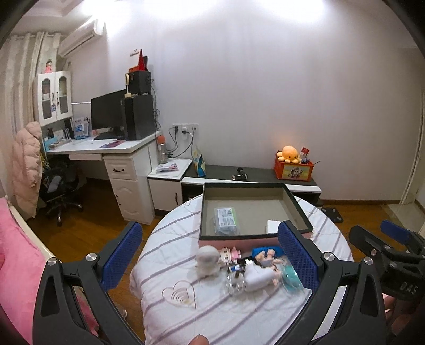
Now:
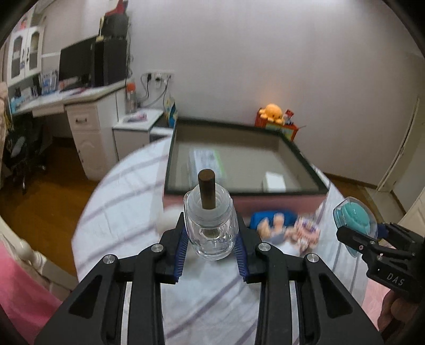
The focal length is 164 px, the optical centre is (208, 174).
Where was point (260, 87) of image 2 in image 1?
[275, 130]
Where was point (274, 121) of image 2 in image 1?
[291, 161]
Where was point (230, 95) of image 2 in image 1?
[250, 142]
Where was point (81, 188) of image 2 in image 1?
[117, 228]
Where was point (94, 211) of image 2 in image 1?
[153, 249]
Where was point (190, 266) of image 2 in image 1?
[214, 279]
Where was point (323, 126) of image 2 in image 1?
[338, 156]
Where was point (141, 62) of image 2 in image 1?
[167, 115]
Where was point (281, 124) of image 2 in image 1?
[297, 163]
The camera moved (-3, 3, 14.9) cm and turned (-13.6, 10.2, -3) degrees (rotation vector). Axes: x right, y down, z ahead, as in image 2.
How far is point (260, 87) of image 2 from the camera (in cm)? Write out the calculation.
In image 1: (275, 130)
Lens distortion: too large to triangulate
Estimated depth ≈ 115.5 cm
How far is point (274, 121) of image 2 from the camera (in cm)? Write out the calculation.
In image 1: (291, 161)
Lens distortion: too large to triangulate
Estimated depth ≈ 111.2 cm
